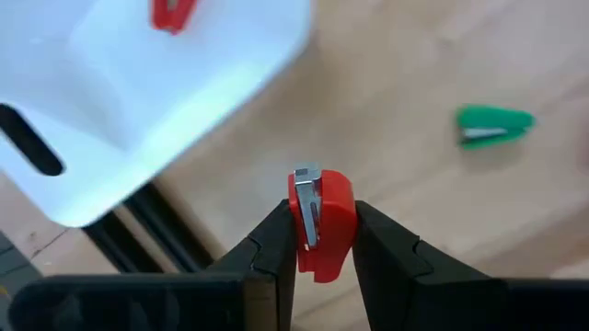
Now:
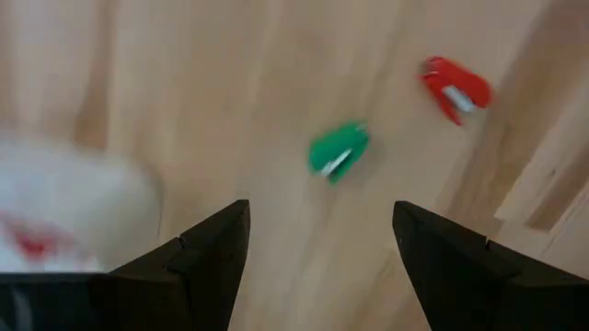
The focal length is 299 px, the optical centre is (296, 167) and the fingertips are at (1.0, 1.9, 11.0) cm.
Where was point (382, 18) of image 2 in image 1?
out of view
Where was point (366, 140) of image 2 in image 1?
[523, 130]
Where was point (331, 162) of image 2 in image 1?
[480, 128]
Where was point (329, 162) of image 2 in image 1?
[479, 127]
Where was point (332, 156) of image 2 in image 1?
[485, 124]
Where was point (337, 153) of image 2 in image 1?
[493, 124]
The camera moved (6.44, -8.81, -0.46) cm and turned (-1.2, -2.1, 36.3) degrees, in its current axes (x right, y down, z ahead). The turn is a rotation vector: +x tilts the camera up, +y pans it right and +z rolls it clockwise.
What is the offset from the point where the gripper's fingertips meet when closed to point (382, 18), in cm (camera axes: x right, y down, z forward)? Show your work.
In image 1: out of view, so can't triangulate
Estimated depth: about 16.8 cm
Right of the camera = (x - centre x) * depth / focal length = (382 - 296) * 16.8 / 299 = 4.8 cm
Down from the camera = (y - centre y) * depth / focal length = (18 - 167) * 16.8 / 299 = -8.4 cm
From the fingertips = (right, down, depth) - fingertips = (4.8, -8.4, 16.8) - (1.0, 1.9, 11.0) = (3.8, -10.3, 5.8) cm
Between the fingers? no
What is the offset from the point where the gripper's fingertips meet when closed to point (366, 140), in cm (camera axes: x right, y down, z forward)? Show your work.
In image 1: (523, 130)
Lens distortion: small
Without the rotation = (523, 130) rotated by (1.2, 2.1, -36.3) degrees = (471, -12)
Parallax in y = -12 - 140 = -152 px
Pixels from centre = -12 - 167 = -179 px
Depth = (focal length * move down - pixels from centre * move ahead) / parallax = (299 * (-8.81) - (-179) * (-0.46)) / (-152) = (-2634.19 - 82.34) / (-152) = -2716.53 / (-152) = 17.9 cm
Right of the camera = (x - centre x) * depth / focal length = (366 - 296) * 17.9 / 299 = 4.2 cm
Down from the camera = (y - centre y) * depth / focal length = (140 - 167) * 17.9 / 299 = -1.6 cm
From the fingertips = (right, down, depth) - fingertips = (4.2, -1.6, 17.9) - (1.0, 1.9, 11.0) = (3.2, -3.5, 6.9) cm
Between the fingers? no
